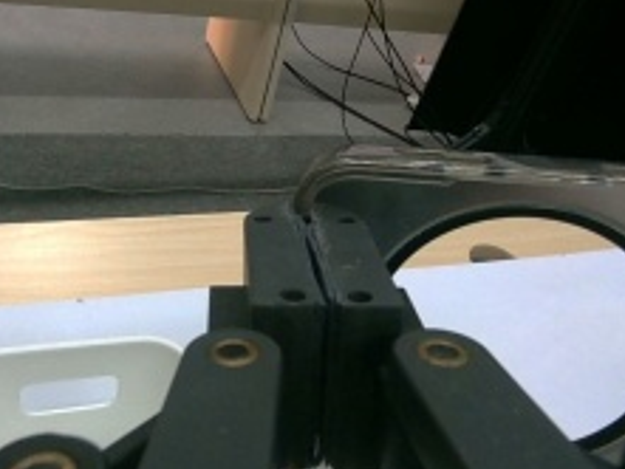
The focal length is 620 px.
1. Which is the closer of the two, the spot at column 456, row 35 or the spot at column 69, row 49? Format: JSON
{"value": "spot at column 456, row 35"}
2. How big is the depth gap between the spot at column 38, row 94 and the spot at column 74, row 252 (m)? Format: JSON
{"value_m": 1.28}
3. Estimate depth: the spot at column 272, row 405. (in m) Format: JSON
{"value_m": 0.06}
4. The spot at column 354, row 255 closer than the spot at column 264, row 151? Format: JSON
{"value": true}
